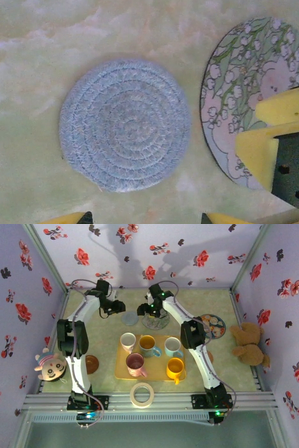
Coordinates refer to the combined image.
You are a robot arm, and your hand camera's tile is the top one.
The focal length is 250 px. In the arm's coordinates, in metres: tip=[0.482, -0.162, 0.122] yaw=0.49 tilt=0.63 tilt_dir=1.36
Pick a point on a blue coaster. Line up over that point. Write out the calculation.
Blue coaster: pixel (125, 124)
Spot straight below the gripper: (89, 165)
Gap right in the image ≈ 0.027 m
Gap up in the image ≈ 0.030 m
Image right, in the arm's axes = (cos(yaw), sin(yaw)) = (cos(0.49), sin(0.49)) = (0.882, 0.471)
Image up, in the arm's axes = (-sin(yaw), cos(yaw)) = (-0.471, 0.882)
Move = gap right × image right + gap up × image up = 0.027 × (0.882, 0.471) + 0.030 × (-0.471, 0.882) = (0.010, 0.039) m
Target = tip + move = (0.482, -0.162) + (0.010, 0.039) = (0.492, -0.123) m
Distance to move = √(0.010² + 0.039²) = 0.040 m
Lined up before moving (within 0.02 m)? 0.040 ≥ 0.02, so no
